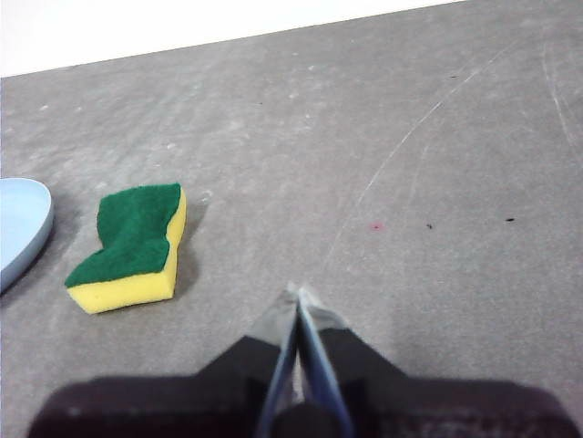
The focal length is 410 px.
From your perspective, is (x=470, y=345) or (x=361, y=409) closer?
(x=361, y=409)

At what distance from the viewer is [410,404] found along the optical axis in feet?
0.176

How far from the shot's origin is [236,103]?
0.523 m

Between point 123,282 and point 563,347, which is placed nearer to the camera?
point 563,347

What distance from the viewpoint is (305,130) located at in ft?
1.429

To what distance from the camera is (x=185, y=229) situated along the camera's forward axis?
0.344 meters

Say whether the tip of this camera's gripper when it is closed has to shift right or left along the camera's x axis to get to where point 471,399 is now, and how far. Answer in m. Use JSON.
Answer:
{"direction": "right", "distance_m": 0.023}

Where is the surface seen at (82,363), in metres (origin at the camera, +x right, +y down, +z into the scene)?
(-0.135, 0.091, 0.258)

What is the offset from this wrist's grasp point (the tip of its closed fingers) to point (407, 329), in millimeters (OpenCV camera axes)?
(62, 38, 101)

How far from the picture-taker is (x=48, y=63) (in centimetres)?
81.3

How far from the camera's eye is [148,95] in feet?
1.971

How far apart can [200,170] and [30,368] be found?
0.220 meters

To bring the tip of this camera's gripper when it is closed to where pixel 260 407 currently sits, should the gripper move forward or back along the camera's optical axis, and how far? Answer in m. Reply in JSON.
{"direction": "back", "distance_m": 0.065}

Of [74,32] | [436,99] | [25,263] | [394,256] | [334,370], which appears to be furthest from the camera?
[74,32]

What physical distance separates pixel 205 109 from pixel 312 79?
0.144 metres

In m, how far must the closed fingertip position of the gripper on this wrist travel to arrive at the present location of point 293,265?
0.157

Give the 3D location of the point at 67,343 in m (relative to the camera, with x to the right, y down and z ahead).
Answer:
(-0.152, 0.083, 0.272)

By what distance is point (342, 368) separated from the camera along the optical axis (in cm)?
8.2

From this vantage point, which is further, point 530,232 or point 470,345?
point 530,232

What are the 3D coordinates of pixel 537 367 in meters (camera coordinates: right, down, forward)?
(0.119, 0.074, 0.205)

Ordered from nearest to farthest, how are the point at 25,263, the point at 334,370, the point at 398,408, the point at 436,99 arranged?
the point at 398,408 < the point at 334,370 < the point at 25,263 < the point at 436,99

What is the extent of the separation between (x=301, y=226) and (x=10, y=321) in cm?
22.2

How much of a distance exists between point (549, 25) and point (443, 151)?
318mm

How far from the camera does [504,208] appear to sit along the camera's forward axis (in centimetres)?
29.2

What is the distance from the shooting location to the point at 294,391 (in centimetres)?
20.9

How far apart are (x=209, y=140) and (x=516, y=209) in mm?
316

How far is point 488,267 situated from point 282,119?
286 mm
